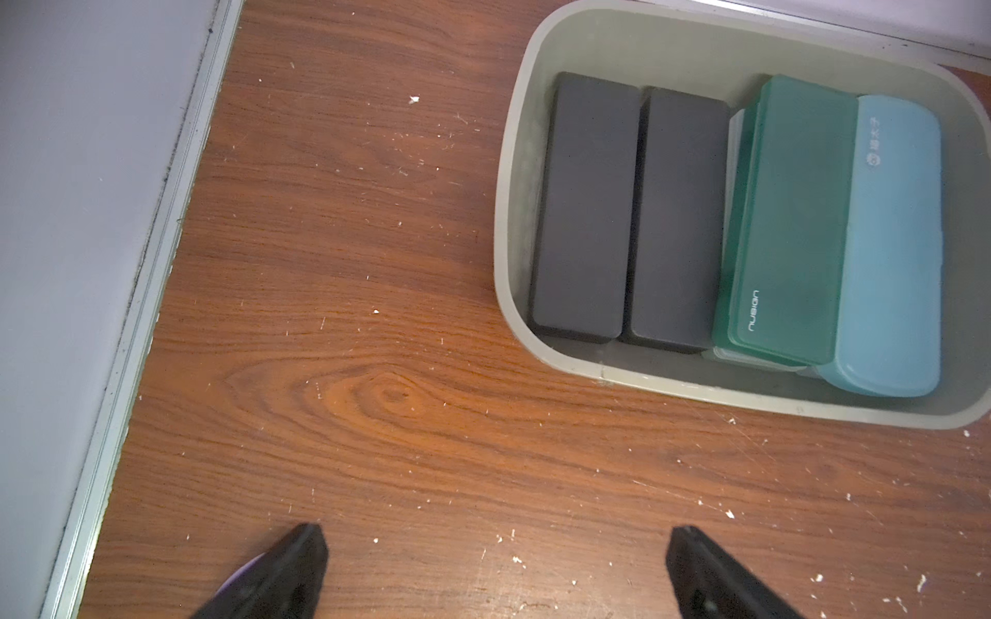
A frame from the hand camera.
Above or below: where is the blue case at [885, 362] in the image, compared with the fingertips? Above
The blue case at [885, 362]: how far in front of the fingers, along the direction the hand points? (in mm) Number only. 144
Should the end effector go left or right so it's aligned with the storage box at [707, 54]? right
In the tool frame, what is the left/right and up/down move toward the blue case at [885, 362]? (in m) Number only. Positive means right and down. [0.275, 0.043]
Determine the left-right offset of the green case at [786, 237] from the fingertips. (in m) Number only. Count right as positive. 0.209
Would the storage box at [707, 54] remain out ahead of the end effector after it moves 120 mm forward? Yes
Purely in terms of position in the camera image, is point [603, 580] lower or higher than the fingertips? Lower
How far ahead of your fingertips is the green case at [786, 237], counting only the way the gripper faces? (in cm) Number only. 18.7
